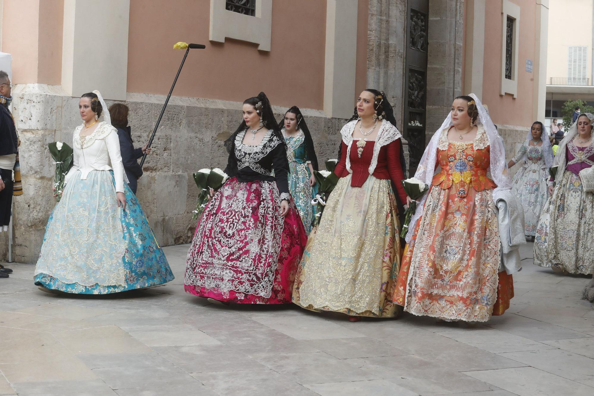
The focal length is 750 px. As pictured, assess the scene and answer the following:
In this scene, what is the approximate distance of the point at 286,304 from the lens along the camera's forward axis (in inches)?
246

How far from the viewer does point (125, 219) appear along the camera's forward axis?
20.5ft

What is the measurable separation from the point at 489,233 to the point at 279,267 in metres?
1.65

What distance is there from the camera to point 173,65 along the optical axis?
9.21 m

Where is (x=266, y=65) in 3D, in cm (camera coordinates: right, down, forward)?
(-42, -186, 1052)

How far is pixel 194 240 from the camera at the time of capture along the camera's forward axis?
6.22 m

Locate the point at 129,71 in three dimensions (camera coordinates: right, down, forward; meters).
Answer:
(-1.95, -1.47, 8.73)

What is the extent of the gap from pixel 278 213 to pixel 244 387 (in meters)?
2.37

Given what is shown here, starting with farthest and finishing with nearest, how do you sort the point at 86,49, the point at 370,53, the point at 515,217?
the point at 370,53 → the point at 86,49 → the point at 515,217

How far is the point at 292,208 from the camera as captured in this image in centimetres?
628

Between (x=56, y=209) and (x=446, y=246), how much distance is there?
3242mm

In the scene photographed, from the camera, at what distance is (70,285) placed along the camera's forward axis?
6.06 metres

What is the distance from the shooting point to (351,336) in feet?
17.0

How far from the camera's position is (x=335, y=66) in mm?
11578

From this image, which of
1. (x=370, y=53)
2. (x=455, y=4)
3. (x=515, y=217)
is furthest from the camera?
(x=455, y=4)

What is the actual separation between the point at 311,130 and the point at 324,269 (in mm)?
5718

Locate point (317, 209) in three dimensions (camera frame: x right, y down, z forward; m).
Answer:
(0.17, 0.09, 6.15)

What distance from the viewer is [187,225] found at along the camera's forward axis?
9.59m

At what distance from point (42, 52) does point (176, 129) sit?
192cm

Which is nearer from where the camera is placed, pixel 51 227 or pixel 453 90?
pixel 51 227

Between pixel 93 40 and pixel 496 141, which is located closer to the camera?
pixel 496 141

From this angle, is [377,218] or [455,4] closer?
[377,218]

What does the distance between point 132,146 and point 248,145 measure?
6.93 ft
